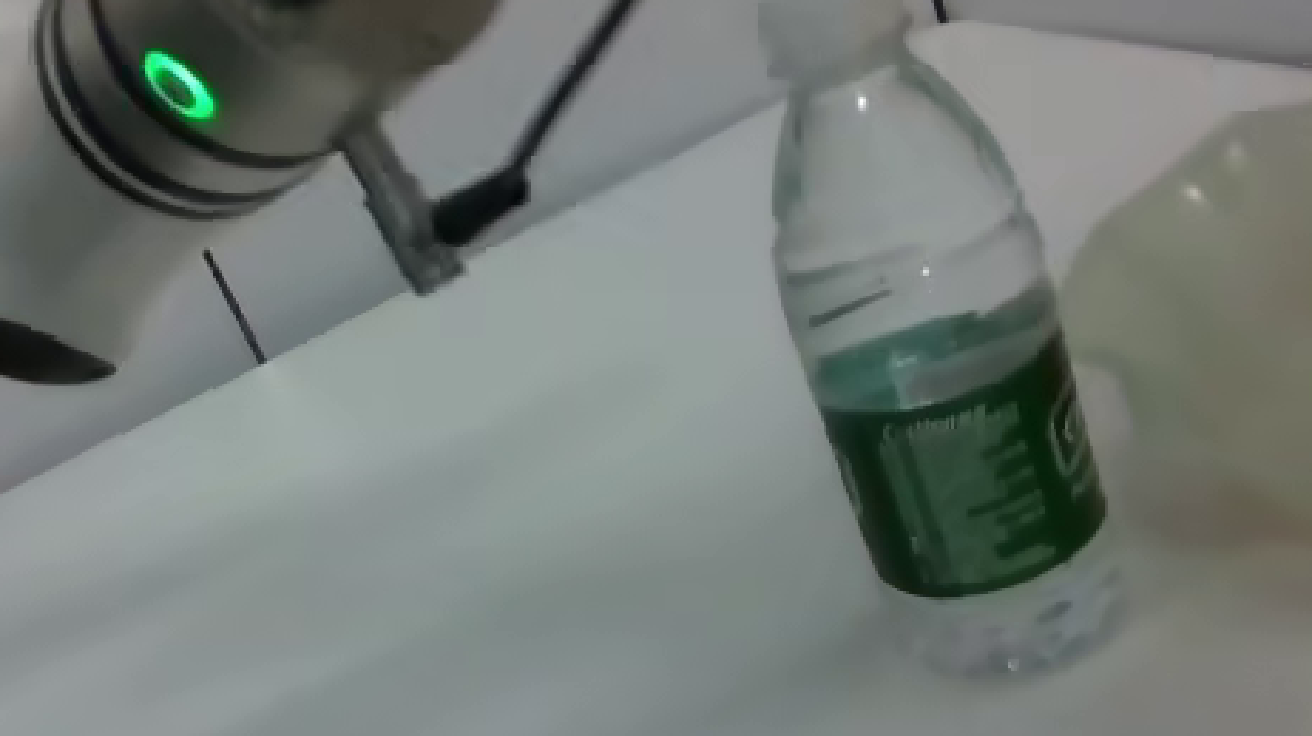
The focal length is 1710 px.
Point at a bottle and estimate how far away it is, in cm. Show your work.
Location: (913, 268)
Endpoints: (799, 344), (1047, 280)
Size in the image = √((1047 - 799)² + (344 - 280)²) = 256 px
Physical size ≈ 5.7 cm
Depth = focal length × physical size / size in the image = 1710 × 5.7 / 256 = 38.1 cm
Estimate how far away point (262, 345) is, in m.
0.90
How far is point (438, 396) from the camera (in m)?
0.74
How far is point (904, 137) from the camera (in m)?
0.38
